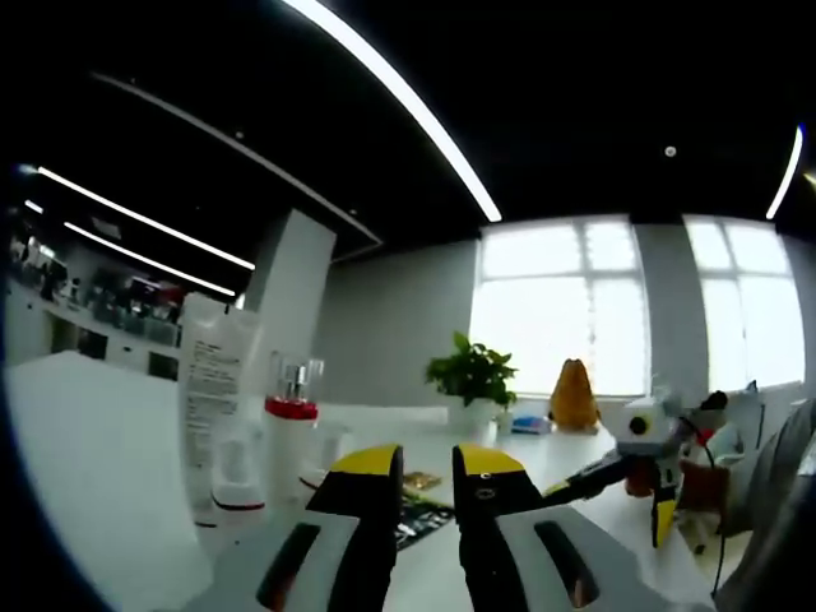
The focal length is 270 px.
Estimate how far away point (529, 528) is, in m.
0.050
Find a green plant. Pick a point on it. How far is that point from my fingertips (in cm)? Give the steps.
Where the fingertips would meet: at (416, 425), depth ≈ 12.4 cm
Green plant: at (474, 372), depth ≈ 96.3 cm
Forward = object depth - fingertip depth = 96.3 - 12.4 = 83.9 cm
Right of the fingertips ≈ 19.7 cm
Down from the fingertips ≈ 13.7 cm
Distance = √(forward² + right² + down²) = √(83.9² + 19.7² + 13.7²) = 87.3 cm
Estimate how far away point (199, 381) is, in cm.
11.8
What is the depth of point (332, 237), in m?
3.180
